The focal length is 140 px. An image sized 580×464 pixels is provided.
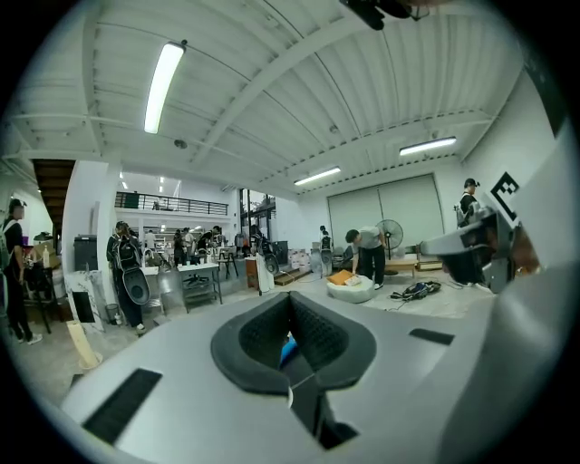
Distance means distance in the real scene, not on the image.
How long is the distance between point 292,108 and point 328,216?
3.661m

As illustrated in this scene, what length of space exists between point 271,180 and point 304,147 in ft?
5.304

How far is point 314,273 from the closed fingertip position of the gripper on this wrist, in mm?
4331

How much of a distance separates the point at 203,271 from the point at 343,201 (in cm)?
443.6

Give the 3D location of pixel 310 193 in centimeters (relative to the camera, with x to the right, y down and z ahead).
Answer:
(81.7, -131.1, 508.4)

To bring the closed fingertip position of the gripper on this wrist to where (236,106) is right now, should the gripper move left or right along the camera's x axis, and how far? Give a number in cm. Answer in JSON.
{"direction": "left", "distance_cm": 61.0}

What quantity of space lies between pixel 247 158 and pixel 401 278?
14.004 feet

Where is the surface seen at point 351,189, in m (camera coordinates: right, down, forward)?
(2.058, -1.257, 4.205)

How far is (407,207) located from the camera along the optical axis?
325.5 cm

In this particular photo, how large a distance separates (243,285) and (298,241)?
2.795m

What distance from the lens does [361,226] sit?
13.408 ft

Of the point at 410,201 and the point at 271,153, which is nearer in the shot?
the point at 271,153

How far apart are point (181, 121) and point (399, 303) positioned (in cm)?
417.4

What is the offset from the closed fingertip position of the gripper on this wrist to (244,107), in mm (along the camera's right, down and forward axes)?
(-519, -1432, 1108)

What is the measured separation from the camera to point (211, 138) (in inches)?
64.63

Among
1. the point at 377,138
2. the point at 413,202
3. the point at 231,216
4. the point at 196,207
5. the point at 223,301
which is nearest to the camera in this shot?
the point at 377,138

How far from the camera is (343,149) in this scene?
92.80 inches

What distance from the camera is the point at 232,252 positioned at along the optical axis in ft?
10.736

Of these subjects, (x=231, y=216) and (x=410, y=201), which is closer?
(x=410, y=201)

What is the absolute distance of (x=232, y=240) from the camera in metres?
6.312

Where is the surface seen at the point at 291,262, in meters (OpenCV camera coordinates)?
(0.079, 1.149, 4.435)

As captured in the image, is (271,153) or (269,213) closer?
(271,153)

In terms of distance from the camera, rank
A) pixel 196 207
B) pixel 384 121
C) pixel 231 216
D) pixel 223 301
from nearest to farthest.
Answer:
pixel 384 121
pixel 223 301
pixel 196 207
pixel 231 216

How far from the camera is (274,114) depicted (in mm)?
1595

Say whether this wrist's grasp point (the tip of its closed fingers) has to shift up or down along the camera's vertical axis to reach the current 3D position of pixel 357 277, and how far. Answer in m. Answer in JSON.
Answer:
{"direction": "down", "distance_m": 0.950}

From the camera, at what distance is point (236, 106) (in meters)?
1.216

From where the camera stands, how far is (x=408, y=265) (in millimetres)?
2198
